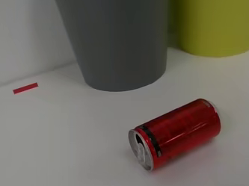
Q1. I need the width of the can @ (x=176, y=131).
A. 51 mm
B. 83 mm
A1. A

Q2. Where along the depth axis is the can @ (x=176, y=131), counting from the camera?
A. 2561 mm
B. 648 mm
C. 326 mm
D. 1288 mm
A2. C

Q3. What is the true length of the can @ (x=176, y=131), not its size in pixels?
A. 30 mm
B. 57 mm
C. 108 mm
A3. C

